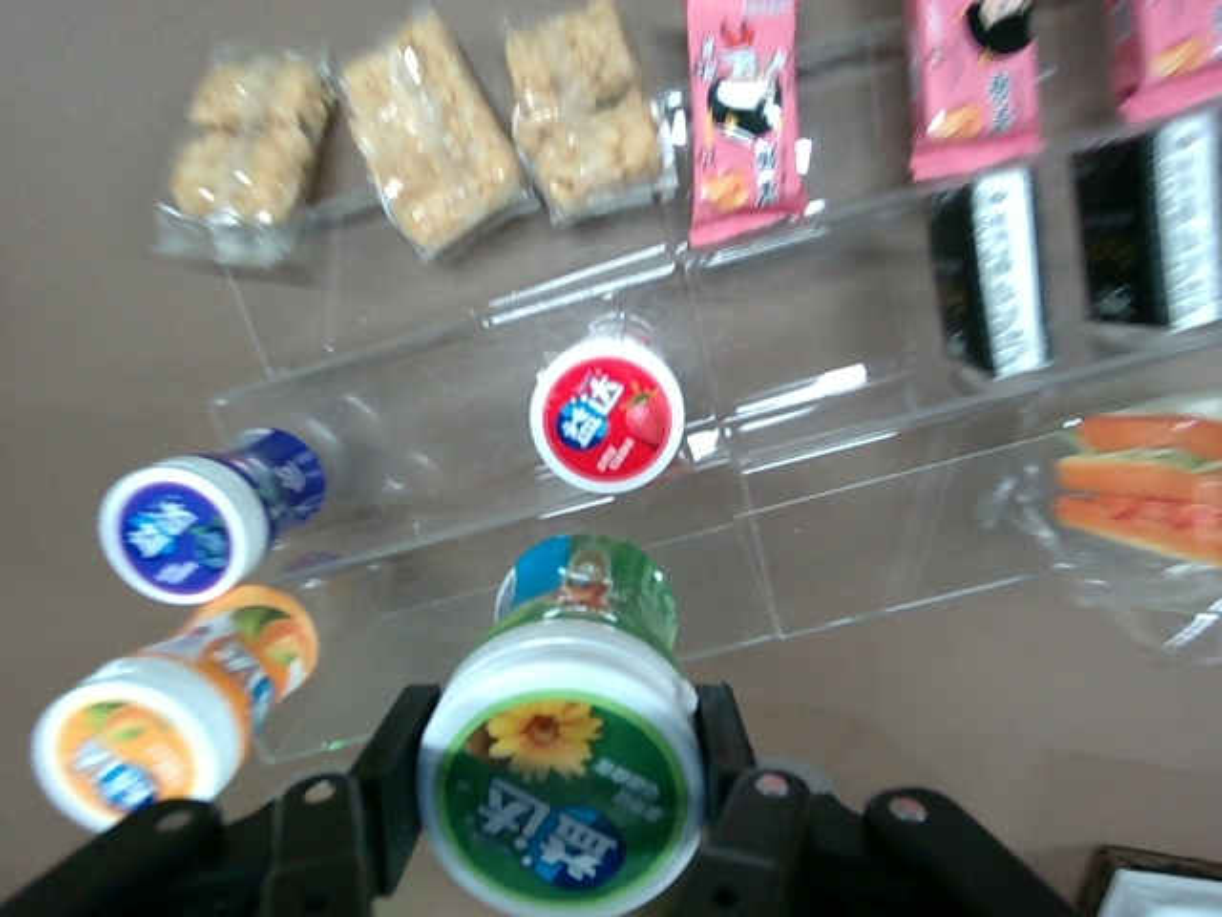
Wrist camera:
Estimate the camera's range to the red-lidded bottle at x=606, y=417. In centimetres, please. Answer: 25.8 centimetres
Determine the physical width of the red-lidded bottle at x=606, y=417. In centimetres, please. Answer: 5.4 centimetres
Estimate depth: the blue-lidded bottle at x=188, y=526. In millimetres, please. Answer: 272 millimetres
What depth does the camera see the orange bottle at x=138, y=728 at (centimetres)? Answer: 22.0 centimetres
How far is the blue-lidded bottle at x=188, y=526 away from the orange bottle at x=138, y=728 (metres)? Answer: 0.078 metres
